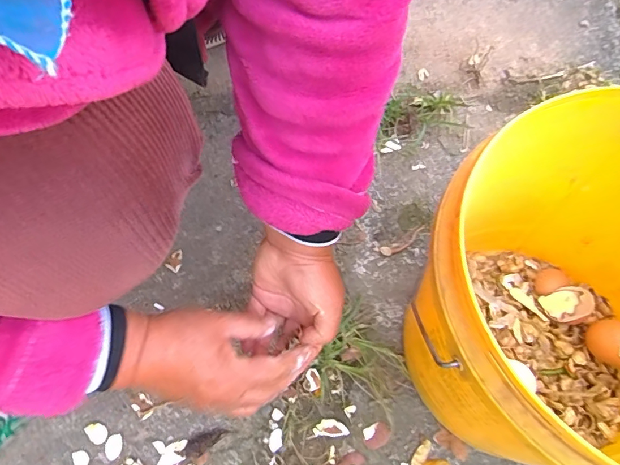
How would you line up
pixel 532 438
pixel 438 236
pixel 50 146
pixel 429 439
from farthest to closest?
pixel 429 439 → pixel 438 236 → pixel 532 438 → pixel 50 146

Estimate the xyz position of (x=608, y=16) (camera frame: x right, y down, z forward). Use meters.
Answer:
(0.466, -0.338, 0.717)

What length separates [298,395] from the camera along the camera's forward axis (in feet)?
1.56

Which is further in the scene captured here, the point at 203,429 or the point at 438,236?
the point at 203,429

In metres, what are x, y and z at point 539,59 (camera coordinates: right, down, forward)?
(0.346, -0.262, 0.689)

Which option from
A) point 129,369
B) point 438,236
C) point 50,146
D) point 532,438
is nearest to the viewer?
point 50,146

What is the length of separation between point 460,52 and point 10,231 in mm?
687

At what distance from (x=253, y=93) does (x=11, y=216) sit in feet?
0.55

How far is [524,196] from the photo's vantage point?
450mm

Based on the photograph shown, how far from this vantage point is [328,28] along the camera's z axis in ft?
0.82

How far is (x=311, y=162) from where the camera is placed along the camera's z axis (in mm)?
309

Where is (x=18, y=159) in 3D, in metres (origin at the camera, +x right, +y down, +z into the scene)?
(-0.114, -0.029, 0.168)

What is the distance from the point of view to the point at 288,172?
0.31m

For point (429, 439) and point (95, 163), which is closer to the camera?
point (95, 163)

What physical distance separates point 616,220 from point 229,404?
393 mm

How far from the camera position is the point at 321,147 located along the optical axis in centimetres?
30.3

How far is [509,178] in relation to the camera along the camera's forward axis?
42.9cm

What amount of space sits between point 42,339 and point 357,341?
31.3cm

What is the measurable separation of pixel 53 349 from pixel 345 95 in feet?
0.82

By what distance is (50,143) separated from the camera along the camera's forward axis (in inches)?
6.85

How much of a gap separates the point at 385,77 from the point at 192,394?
0.26m

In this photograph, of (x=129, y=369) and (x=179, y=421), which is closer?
(x=129, y=369)

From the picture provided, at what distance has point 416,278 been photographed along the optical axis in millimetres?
536
